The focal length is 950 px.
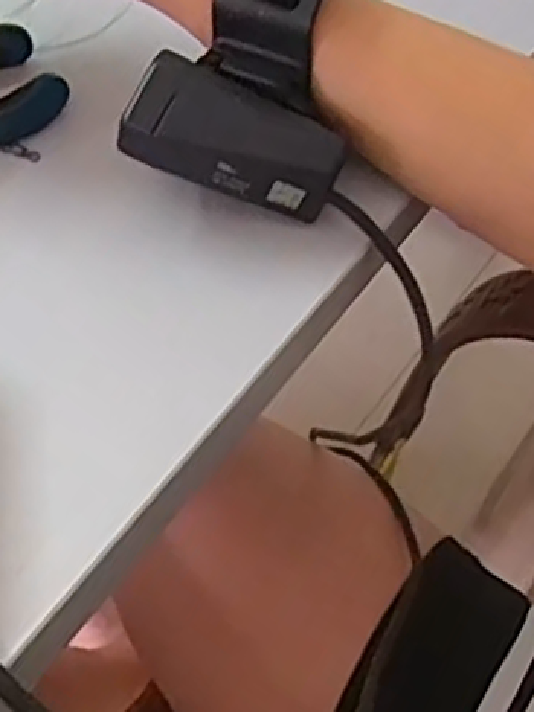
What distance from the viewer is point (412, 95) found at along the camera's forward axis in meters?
0.30

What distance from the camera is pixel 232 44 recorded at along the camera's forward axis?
1.013 ft

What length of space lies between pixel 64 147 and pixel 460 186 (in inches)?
5.62

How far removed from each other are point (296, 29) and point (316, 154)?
0.134 feet

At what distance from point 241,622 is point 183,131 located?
27.7cm

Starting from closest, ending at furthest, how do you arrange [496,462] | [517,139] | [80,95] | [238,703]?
[517,139], [80,95], [238,703], [496,462]

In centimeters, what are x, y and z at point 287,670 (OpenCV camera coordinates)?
(1.1, 14.9, 47.9)

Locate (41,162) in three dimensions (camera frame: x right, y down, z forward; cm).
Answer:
(-8.0, -7.0, 33.9)

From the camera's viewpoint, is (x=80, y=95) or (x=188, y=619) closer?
(x=80, y=95)

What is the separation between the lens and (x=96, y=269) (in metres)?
0.32

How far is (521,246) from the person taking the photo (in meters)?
0.32

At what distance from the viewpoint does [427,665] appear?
471 millimetres

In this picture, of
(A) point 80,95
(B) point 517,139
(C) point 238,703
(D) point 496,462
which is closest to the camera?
(B) point 517,139

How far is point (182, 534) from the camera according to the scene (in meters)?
0.50

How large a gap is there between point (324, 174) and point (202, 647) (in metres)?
0.28

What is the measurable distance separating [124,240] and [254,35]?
8.1cm

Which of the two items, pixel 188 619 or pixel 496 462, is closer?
pixel 188 619

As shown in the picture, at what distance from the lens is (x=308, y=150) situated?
11.68 inches

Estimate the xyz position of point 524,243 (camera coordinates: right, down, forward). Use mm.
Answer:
(86, -38, 313)

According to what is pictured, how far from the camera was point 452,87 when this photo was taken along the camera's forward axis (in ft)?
0.97

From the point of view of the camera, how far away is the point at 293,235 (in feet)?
1.04

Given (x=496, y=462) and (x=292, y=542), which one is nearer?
(x=292, y=542)

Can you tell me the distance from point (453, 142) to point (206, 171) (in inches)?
3.18
